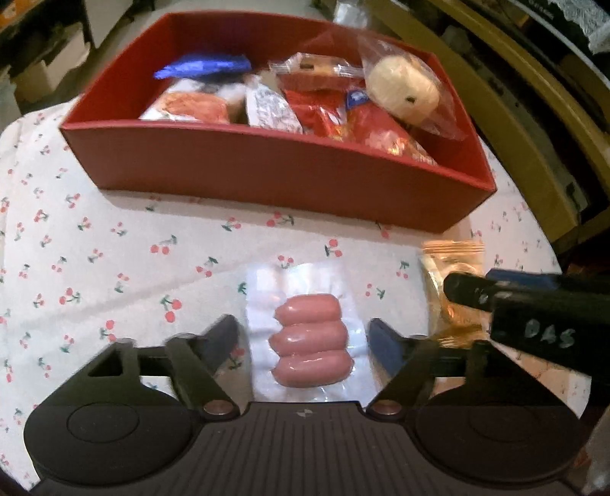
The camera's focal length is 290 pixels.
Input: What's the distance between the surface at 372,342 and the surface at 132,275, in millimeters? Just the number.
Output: 150
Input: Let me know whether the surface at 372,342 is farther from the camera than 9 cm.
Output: Yes
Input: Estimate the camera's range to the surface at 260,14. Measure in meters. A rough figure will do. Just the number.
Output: 0.19
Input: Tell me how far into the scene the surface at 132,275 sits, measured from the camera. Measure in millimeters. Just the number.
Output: 157
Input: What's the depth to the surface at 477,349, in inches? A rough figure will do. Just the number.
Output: 3
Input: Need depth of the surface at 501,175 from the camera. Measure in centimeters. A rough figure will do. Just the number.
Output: 27
